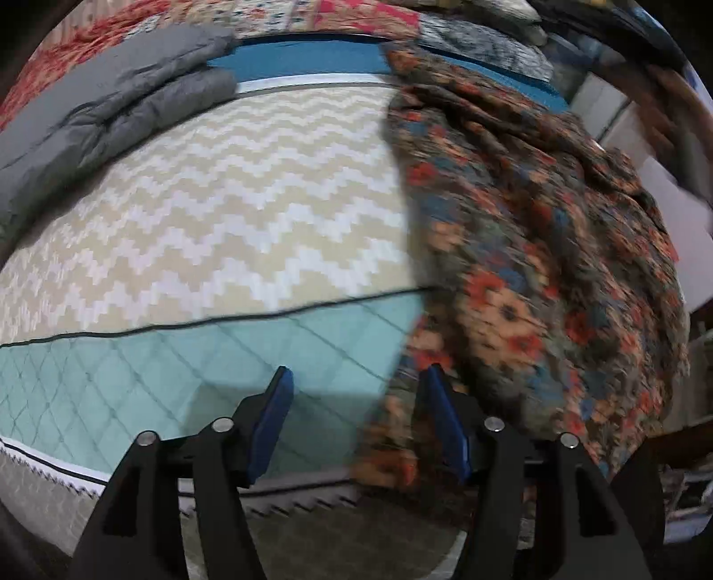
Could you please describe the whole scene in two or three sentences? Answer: A bed-like surface is covered with a quilted fabric that has a beige and white zigzag section and a teal section with a diamond pattern. A floral cloth in dark, orange and blue tones is draped along the right side, and a folded grey padded item lies at the upper left. Two black gripper fingers with blue pads reach in from the bottom of the picture.
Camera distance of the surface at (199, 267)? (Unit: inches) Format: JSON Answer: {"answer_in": 4.9}
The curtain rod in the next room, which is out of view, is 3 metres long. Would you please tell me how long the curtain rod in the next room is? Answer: The curtain rod is 3 metres long.
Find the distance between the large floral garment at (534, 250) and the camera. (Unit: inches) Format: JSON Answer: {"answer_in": 5.6}
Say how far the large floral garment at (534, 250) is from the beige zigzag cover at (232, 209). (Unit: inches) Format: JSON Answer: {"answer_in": 7.2}
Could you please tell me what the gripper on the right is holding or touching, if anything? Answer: The floral cloth
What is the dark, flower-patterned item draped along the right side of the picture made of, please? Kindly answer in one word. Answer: Fabric
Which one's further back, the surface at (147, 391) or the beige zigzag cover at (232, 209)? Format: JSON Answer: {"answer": "beige zigzag cover at (232, 209)"}
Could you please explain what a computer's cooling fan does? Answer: A cooling fan moves air through the computer to carry heat away from its components.
